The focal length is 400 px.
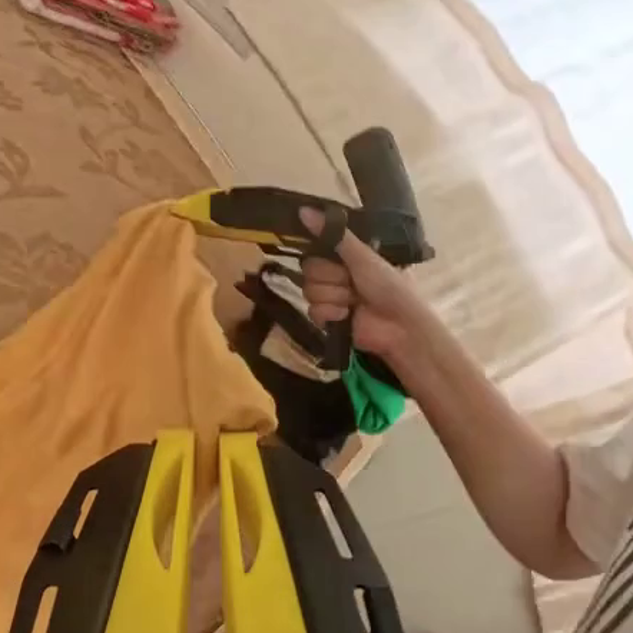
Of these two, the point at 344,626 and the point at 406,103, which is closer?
the point at 344,626

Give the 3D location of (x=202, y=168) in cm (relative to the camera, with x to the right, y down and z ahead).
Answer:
(-23.3, -33.8, 86.5)

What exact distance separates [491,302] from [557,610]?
0.94 metres

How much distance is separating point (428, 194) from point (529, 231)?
243 millimetres

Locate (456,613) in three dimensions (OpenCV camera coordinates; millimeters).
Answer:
(527, 918, 1067)

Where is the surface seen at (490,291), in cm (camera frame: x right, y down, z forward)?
(39.9, -7.3, 91.9)

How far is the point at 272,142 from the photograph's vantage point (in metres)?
0.98

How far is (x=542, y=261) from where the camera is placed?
899mm

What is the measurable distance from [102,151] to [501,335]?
0.89 m

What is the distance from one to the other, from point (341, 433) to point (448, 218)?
23.30 inches

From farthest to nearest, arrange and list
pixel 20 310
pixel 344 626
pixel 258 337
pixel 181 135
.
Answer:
pixel 181 135 > pixel 258 337 > pixel 20 310 > pixel 344 626

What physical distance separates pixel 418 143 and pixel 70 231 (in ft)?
2.60

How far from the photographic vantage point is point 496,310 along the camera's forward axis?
918 mm

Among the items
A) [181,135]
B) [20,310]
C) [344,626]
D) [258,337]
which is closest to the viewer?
[344,626]

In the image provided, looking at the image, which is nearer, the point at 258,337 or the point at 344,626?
the point at 344,626

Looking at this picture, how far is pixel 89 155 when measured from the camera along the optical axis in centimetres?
56.0

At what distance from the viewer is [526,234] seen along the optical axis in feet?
2.97

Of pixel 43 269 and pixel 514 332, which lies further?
pixel 514 332

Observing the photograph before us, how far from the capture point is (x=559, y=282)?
35.13 inches

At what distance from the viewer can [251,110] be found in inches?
38.95

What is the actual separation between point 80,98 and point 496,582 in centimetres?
163.1

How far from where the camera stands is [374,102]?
0.95m

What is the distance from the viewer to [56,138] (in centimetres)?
51.7
